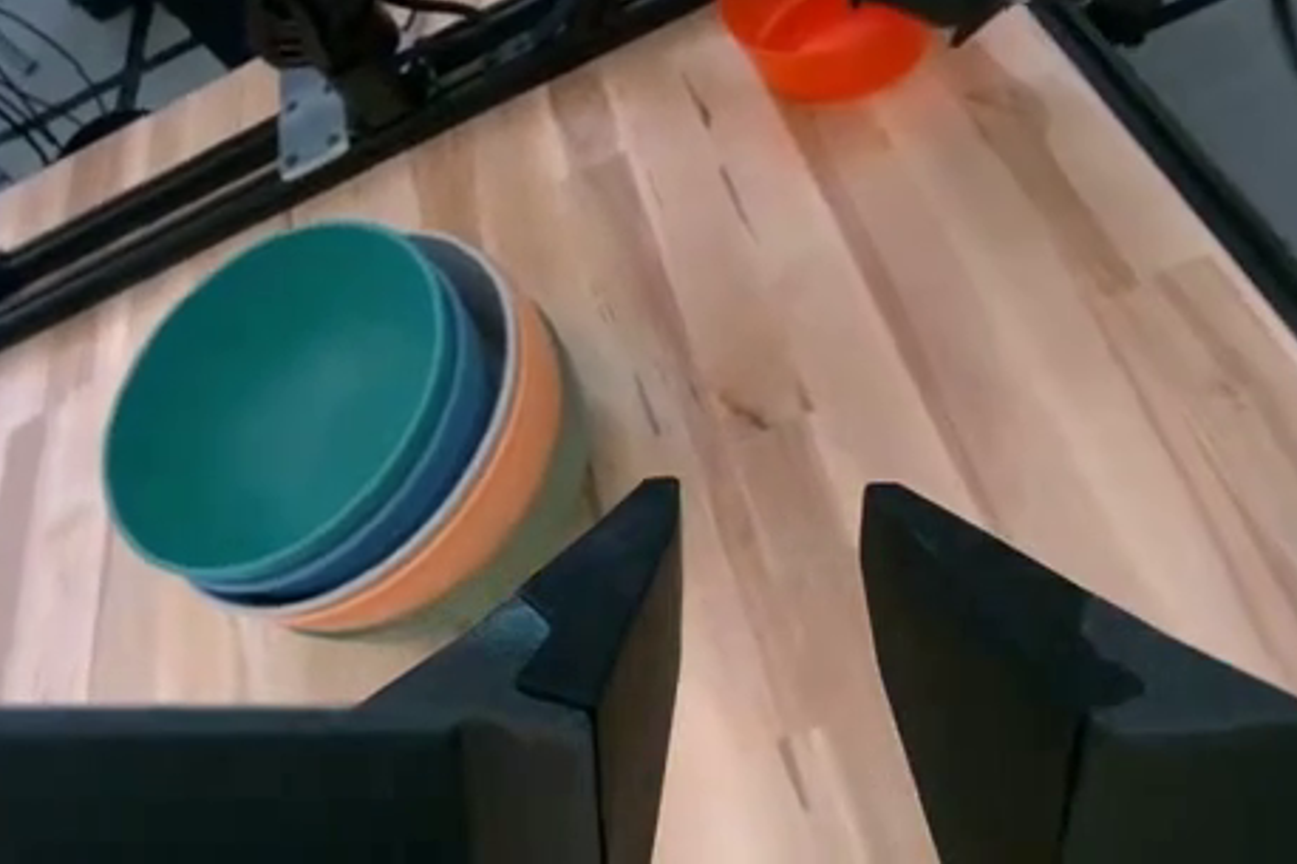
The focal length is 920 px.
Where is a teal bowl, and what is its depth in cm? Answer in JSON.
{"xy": [281, 398], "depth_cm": 39.3}
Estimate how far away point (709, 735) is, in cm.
35.5
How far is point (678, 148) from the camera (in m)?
0.518
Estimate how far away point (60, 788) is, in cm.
3.5
